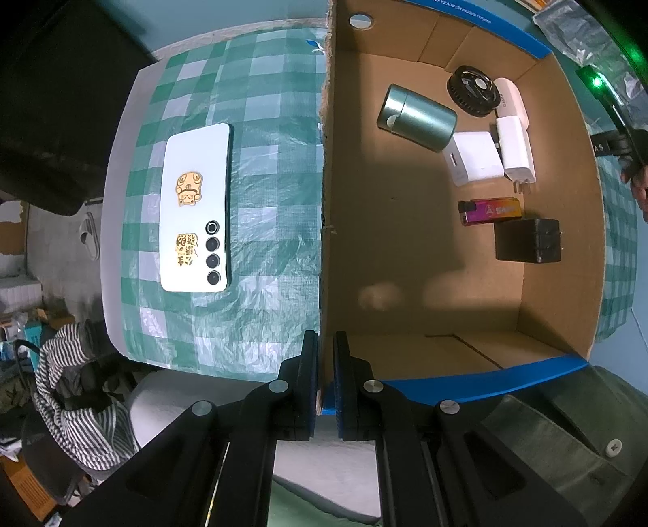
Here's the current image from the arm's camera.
For the log: distance between the spot at pixel [310, 247] and the spot at pixel [303, 190]? (Unit: inches) Roughly is fine. Answer in JSON.
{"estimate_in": 2}
in the picture how much farther away the cardboard box at [405, 251] is than the green tin at [417, 118]
(Unit: inches) Roughly is fine. Answer in JSON.
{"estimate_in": 2}
What is the Euclidean distance between the white phone at [197, 211] and the black adapter at [527, 245]? (Unit: inches) Roughly is fine. Answer in JSON.
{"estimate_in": 12}
In this picture, how far from the camera is the black adapter at [527, 245]? (Unit: inches) Roughly is fine. Answer in JSON.
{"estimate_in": 6}
Depth reading at the purple lighter at [490, 211]? (Unit: inches) Roughly is fine. Answer in JSON.
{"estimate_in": 8}
From where this photo was taken, how far away is the white phone at [197, 211]? (Unit: inches) Roughly is fine. Answer in JSON.
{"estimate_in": 8}
Is the spot at pixel [213, 97] nearer the camera than the spot at pixel [314, 371] is? Answer in JSON.
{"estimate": false}
